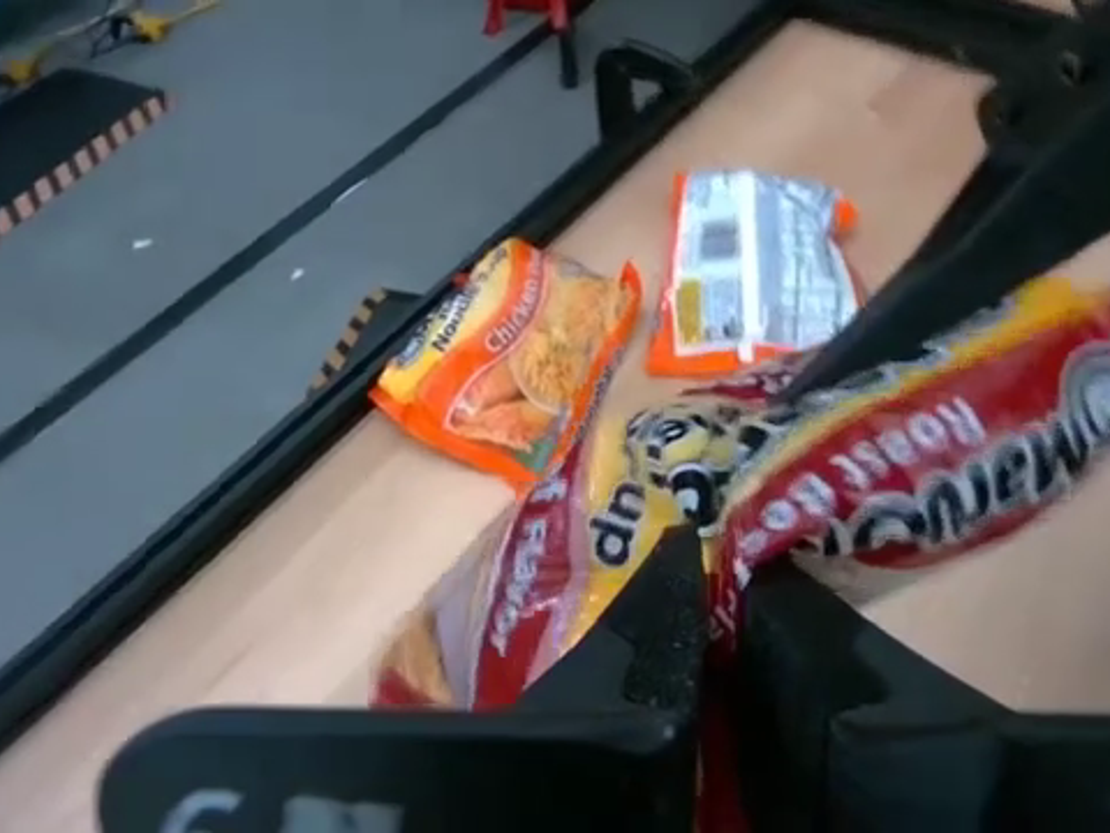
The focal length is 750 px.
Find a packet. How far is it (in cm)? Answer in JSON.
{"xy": [491, 380], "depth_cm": 37.0}
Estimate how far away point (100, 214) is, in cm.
184.5
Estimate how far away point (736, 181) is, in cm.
44.7
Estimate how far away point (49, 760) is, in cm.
31.1
